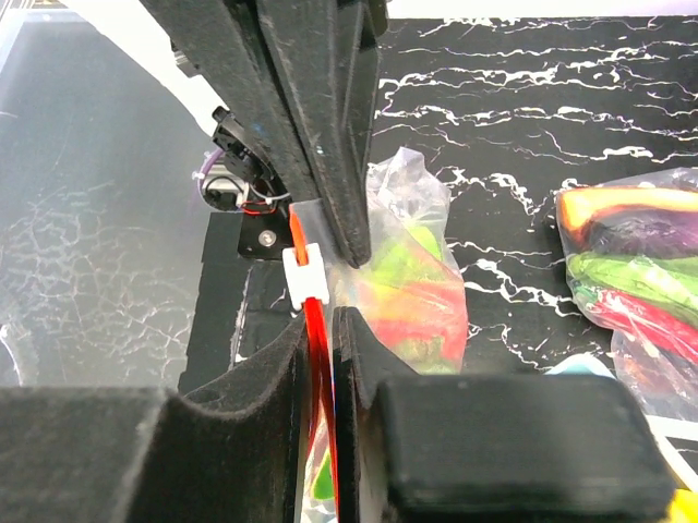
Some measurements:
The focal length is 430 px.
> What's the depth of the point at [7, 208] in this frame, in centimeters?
55.0
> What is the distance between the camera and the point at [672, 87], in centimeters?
50.7
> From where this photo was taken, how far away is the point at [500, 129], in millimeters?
512
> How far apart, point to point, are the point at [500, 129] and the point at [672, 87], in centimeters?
21.1
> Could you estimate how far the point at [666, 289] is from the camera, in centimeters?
37.6
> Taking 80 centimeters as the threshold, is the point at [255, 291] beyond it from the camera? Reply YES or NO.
NO
